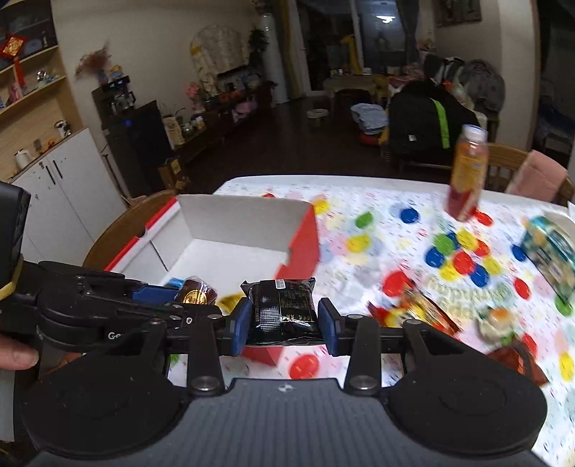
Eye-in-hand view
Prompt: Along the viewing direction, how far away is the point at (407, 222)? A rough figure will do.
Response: Approximately 47cm.

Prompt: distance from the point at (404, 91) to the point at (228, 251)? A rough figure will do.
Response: Approximately 200cm.

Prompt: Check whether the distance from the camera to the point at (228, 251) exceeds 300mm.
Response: Yes.

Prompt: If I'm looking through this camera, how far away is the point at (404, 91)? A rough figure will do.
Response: Approximately 173cm.

